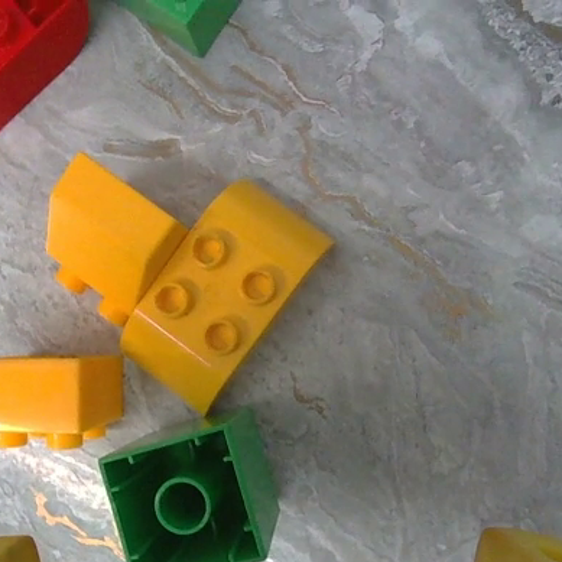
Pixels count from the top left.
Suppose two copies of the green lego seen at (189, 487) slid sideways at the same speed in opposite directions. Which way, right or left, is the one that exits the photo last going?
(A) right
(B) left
A
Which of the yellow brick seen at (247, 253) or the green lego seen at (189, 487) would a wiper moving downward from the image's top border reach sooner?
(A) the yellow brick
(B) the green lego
A
